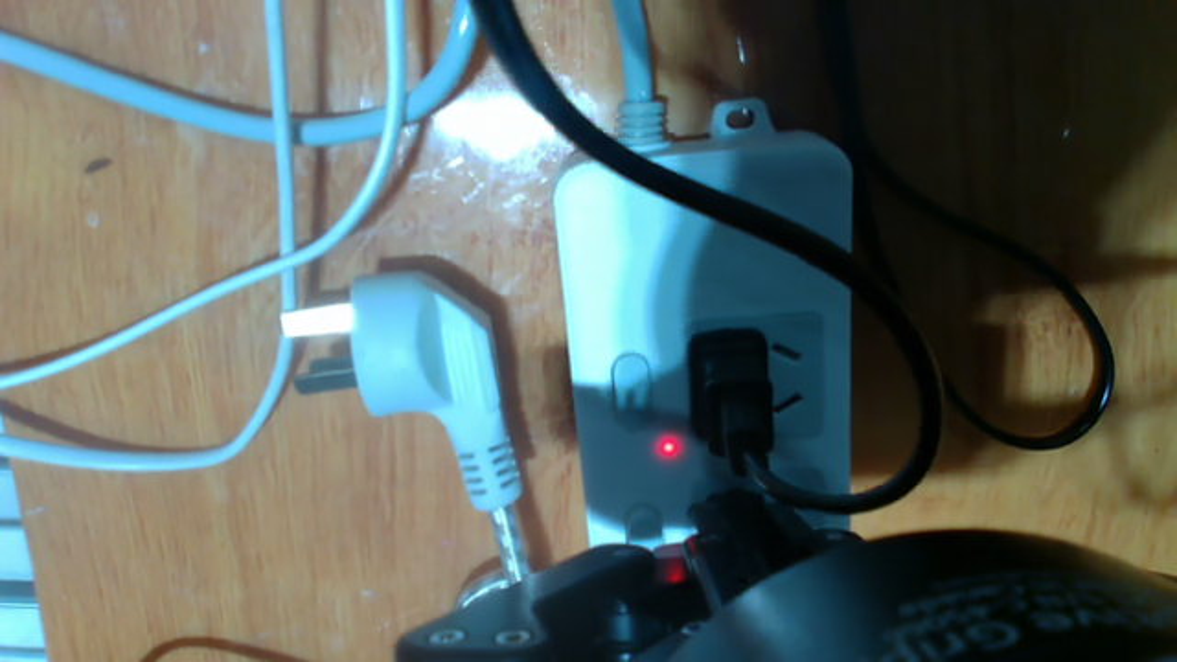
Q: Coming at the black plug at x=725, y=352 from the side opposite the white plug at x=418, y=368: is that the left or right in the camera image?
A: right
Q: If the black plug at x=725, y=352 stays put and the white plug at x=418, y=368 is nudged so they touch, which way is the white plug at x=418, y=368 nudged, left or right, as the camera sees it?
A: right
